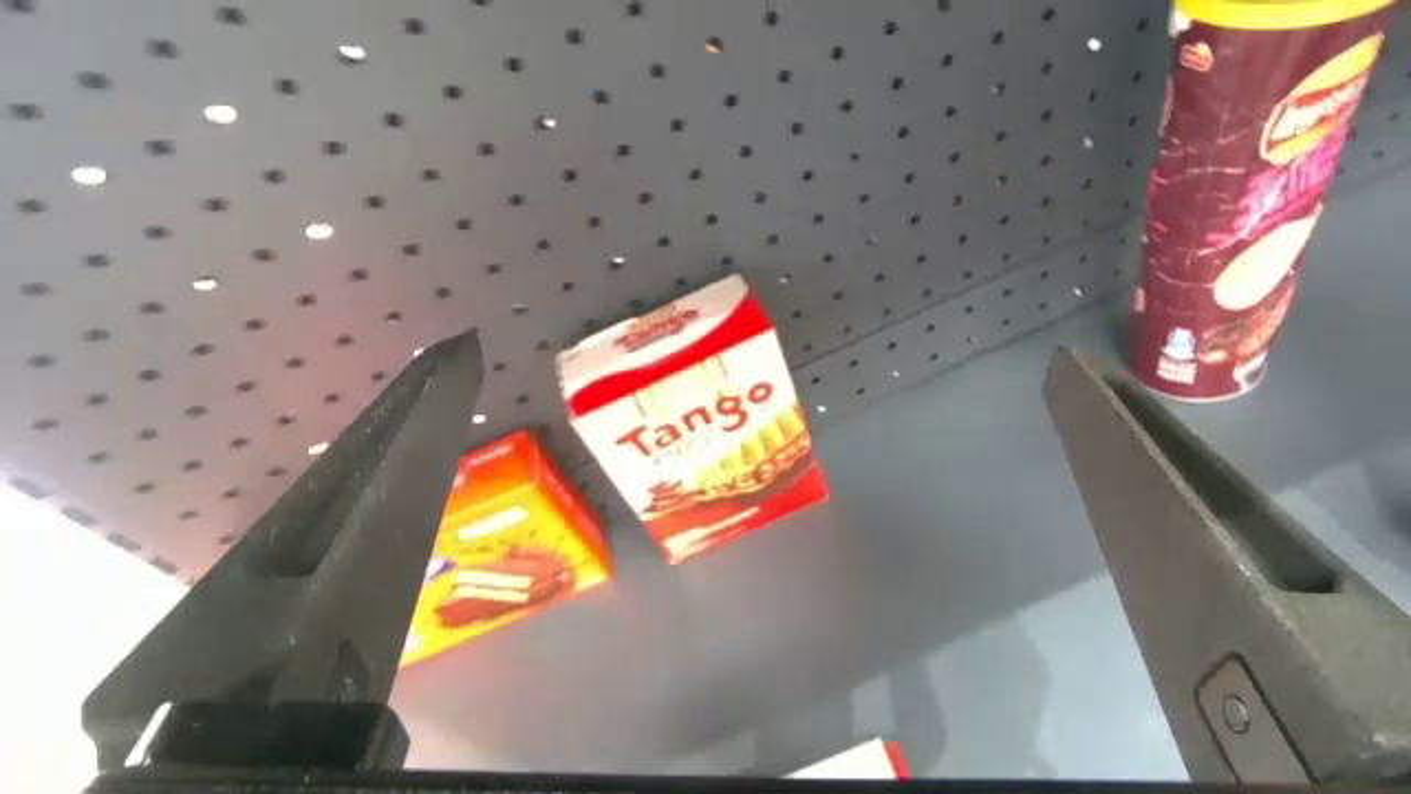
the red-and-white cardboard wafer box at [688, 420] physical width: 3.5 in
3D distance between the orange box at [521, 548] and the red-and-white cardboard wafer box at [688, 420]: 4.1 in
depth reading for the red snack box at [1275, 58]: 10.0 in
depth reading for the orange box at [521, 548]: 13.4 in
